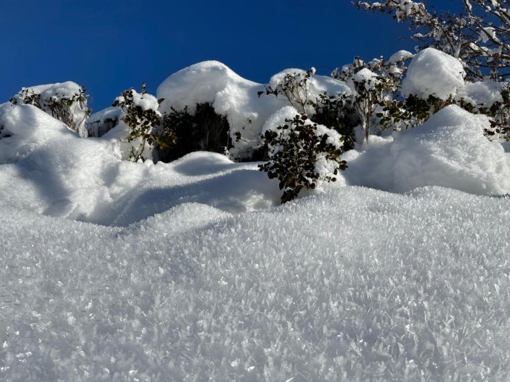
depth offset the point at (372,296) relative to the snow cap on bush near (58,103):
-219 centimetres
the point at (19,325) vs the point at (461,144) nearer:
the point at (19,325)
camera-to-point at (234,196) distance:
286 centimetres
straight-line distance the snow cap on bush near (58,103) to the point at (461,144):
298 centimetres
